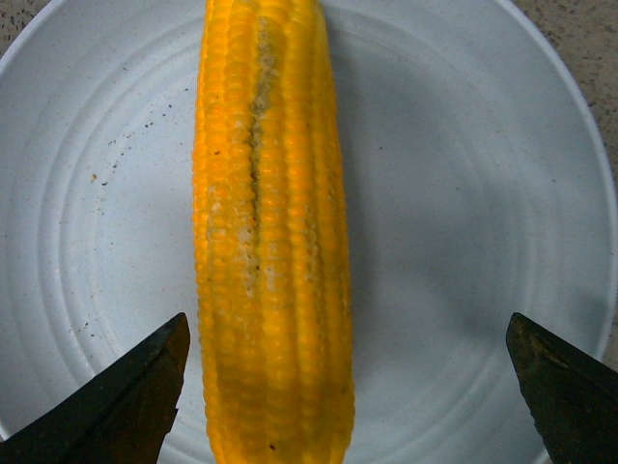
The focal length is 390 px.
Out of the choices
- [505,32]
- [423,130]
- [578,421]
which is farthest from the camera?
[423,130]

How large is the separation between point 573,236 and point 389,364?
0.080 metres

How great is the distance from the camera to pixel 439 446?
0.481ft

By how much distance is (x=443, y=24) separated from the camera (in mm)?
131

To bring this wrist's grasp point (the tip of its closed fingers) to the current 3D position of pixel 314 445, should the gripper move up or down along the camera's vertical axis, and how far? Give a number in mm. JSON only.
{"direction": "down", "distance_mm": 32}

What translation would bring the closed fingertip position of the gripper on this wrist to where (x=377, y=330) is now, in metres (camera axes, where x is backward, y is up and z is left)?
(-0.048, -0.014, -0.018)

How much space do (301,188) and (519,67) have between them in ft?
0.288

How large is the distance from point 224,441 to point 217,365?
0.070 feet

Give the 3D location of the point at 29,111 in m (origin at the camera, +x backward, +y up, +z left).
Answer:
(-0.128, 0.042, 0.094)

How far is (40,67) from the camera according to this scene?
0.406 feet

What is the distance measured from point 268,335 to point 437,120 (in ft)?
0.332

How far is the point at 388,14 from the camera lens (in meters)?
0.134

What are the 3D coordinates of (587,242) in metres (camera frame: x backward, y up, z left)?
(-0.131, -0.002, -0.095)

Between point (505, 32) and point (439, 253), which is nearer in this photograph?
point (505, 32)

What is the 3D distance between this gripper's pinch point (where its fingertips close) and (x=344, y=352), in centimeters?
1.2

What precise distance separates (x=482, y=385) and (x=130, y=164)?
0.158 meters

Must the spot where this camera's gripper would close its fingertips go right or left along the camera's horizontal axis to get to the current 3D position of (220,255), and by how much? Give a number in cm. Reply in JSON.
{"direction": "left", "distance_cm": 3.1}

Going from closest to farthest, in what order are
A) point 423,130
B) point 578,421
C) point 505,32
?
1. point 578,421
2. point 505,32
3. point 423,130

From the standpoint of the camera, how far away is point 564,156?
129mm

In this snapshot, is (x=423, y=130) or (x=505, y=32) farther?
(x=423, y=130)

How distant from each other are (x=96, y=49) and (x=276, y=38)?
0.232 ft

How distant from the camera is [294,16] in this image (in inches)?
4.10

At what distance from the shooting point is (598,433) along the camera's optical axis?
0.242ft

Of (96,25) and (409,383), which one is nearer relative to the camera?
(96,25)

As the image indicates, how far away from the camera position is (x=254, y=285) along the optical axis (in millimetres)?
98

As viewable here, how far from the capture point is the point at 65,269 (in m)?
0.145

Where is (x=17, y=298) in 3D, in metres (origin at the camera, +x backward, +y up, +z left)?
(-0.139, -0.022, 0.106)
